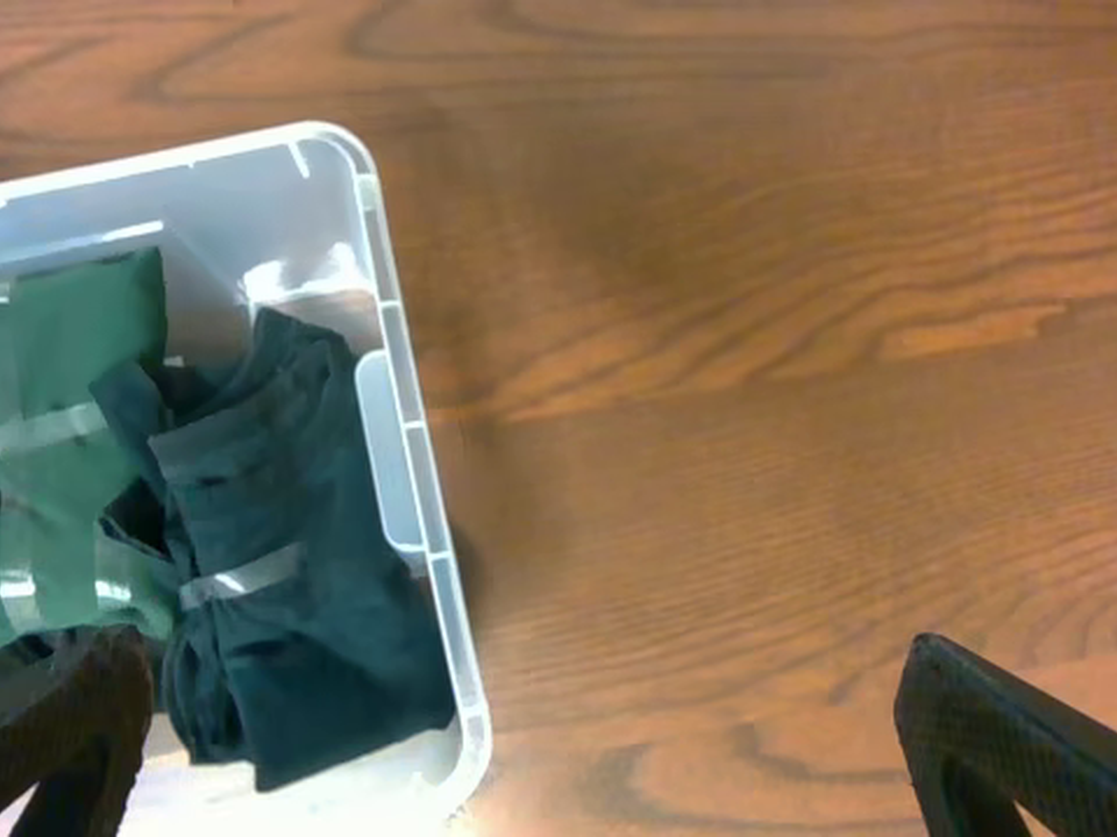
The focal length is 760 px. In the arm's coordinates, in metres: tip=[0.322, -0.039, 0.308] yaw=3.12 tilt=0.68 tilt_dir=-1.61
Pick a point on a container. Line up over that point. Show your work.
Container: pixel (254, 205)
Spot straight below the gripper: (517, 628)
Gap right in the image ≈ -0.126 m
Gap up in the image ≈ 0.191 m
Image right, in the arm's axes = (cos(yaw), sin(yaw)) = (cos(3.12), sin(3.12)) = (-1.000, 0.022)
Image up, in the arm's axes = (-sin(yaw), cos(yaw)) = (-0.022, -1.000)
Move = gap right × image right + gap up × image up = -0.126 × (-1.000, 0.022) + 0.191 × (-0.022, -1.000) = (0.122, -0.194) m
Goal = tip + move = (0.322, -0.039) + (0.122, -0.194) = (0.444, -0.233) m
Length of the move = √(0.122² + (-0.194)²) = 0.229 m
Lined up before moving (within 0.02 m)? 0.229 ≥ 0.02, so no
